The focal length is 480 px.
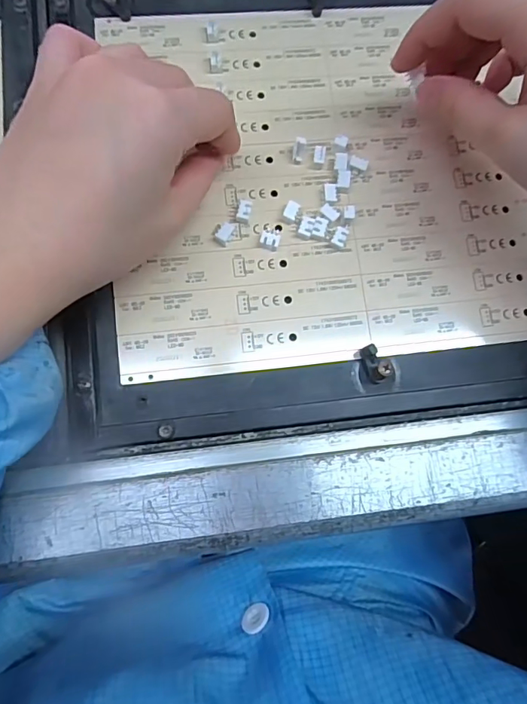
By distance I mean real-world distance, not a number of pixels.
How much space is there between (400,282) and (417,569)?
1.005 ft

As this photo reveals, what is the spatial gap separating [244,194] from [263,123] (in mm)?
45

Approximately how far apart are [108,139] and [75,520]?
16.2cm

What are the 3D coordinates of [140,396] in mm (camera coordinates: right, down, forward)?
(-61, 22, 240)

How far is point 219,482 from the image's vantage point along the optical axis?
226 mm

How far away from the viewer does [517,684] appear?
0.232 m

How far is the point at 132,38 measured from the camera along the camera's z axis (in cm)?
27.2

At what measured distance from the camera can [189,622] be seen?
330 mm

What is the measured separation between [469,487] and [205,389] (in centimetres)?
13.9

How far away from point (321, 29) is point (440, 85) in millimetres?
99

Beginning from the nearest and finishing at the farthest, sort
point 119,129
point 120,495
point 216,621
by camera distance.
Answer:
point 119,129
point 120,495
point 216,621

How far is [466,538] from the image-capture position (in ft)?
1.642

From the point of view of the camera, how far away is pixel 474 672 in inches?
9.58

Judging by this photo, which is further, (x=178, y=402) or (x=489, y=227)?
(x=489, y=227)

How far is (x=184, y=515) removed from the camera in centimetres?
22.2

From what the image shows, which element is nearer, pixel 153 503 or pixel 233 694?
pixel 153 503

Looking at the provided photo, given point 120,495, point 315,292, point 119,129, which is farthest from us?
point 315,292

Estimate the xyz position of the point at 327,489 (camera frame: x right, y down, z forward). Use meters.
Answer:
(0.030, 0.066, 0.230)

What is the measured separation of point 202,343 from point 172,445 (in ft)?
0.174

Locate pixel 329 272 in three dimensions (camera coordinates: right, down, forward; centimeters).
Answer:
(3.5, -4.3, 25.8)

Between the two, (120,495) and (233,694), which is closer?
(120,495)

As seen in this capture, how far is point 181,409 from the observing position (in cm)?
24.1

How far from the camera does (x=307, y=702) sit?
249mm
